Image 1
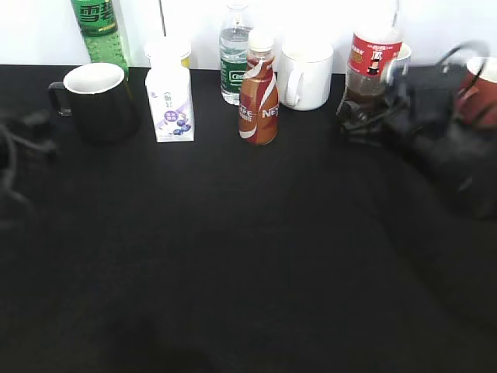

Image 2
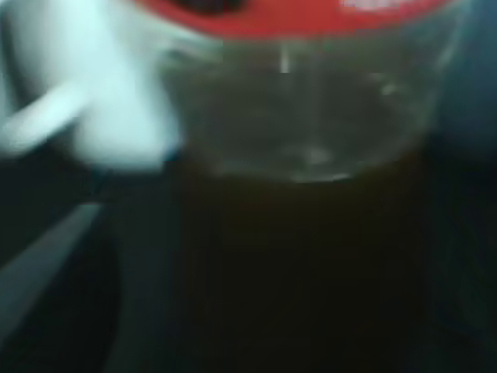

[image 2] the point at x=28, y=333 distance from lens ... 9.3 cm
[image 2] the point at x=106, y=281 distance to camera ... 12.0 cm
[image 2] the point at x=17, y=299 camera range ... 9.4 cm
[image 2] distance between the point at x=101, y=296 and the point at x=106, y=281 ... 0.4 cm
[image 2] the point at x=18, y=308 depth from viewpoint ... 9.2 cm
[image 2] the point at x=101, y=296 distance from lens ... 11.7 cm
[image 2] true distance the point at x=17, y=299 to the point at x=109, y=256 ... 2.8 cm
